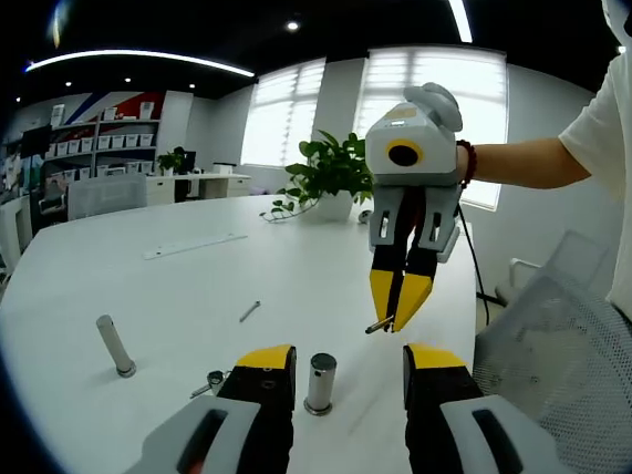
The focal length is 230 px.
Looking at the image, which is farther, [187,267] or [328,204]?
[328,204]

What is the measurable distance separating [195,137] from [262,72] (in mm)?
2218

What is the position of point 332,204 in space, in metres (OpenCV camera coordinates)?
(0.063, -0.126, 0.894)

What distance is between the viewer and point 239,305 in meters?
0.320

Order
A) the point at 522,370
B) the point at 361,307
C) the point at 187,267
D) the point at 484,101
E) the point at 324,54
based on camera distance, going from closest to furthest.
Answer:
the point at 522,370 < the point at 361,307 < the point at 187,267 < the point at 484,101 < the point at 324,54

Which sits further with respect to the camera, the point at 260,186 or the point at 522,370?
the point at 260,186

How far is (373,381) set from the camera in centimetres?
20.6

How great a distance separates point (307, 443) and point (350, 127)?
2.909 meters

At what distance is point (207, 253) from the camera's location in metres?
0.483

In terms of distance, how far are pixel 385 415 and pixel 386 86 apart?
297.5 cm

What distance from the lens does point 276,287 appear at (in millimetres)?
383

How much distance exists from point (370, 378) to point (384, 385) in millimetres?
18

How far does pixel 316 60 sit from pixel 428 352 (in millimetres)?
3930

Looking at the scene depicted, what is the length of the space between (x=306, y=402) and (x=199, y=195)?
415.6 cm

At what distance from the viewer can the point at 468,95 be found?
1724 millimetres

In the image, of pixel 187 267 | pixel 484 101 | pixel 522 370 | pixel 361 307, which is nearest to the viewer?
pixel 522 370

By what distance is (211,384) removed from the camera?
0.122m

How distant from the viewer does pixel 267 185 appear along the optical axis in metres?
3.674

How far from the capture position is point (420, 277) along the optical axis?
0.521 ft

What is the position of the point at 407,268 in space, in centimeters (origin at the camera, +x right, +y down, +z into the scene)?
(6.9, 2.4, 16.7)

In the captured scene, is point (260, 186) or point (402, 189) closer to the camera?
point (402, 189)

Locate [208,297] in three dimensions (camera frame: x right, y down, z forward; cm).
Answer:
(-16.6, 8.9, 32.4)

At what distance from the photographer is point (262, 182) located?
12.232ft
